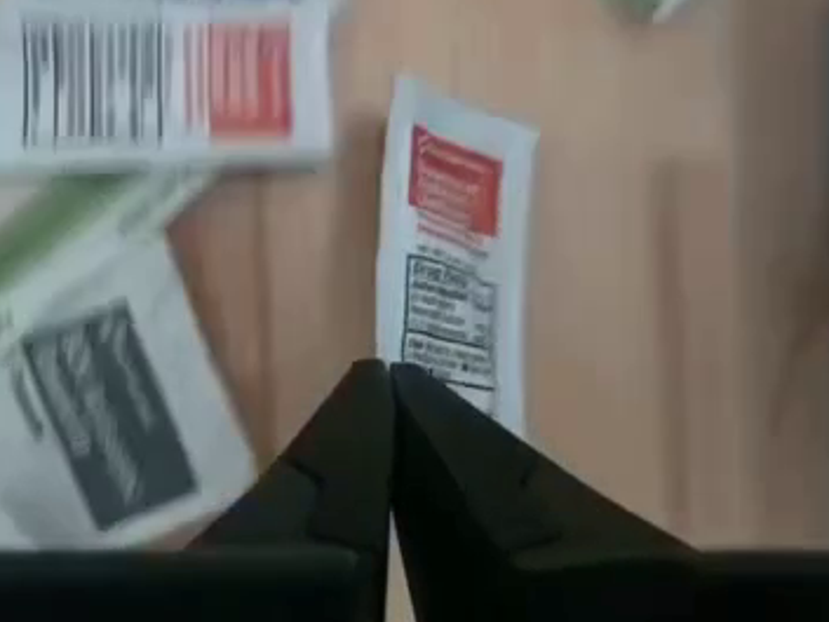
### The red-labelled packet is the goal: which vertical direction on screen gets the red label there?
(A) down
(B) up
A

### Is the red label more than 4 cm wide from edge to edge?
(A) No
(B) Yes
A

